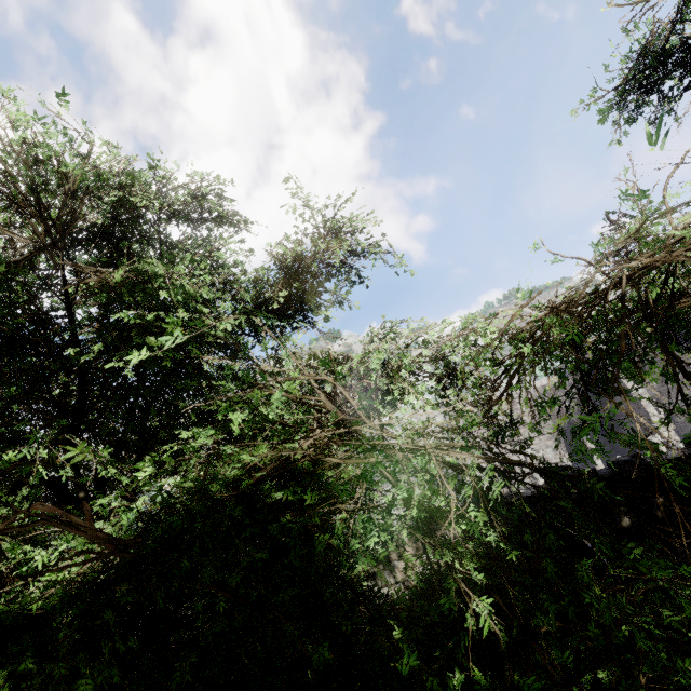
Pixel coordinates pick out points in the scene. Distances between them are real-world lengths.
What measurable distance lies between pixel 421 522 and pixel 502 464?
2.00 feet

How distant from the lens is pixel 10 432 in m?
4.38

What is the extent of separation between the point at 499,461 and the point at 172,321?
226 cm

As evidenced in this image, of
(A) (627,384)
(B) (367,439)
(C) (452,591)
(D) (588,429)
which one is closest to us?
(D) (588,429)

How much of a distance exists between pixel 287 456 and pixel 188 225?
229 inches

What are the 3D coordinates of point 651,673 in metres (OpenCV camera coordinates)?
(1.94, 2.08, 2.19)

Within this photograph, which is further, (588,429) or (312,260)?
(312,260)

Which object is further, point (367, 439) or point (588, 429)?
point (367, 439)

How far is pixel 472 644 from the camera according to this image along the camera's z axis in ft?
8.77

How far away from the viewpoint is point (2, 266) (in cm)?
291

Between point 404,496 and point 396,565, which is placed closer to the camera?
point 404,496

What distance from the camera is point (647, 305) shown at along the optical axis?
2.08m

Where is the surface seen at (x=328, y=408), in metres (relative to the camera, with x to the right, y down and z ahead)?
(-0.13, 0.48, 2.60)

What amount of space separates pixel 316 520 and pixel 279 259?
371 centimetres

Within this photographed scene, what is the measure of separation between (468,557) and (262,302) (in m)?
4.50

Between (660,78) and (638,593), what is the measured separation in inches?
207

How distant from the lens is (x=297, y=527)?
1953 mm

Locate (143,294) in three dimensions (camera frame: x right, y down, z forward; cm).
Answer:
(-210, -53, 358)

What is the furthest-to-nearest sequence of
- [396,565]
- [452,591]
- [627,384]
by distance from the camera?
[627,384] > [396,565] > [452,591]

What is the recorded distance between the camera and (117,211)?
14.8 feet

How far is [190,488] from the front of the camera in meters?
1.62

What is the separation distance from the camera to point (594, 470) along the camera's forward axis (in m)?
6.61

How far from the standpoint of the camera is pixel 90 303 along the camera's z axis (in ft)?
11.9
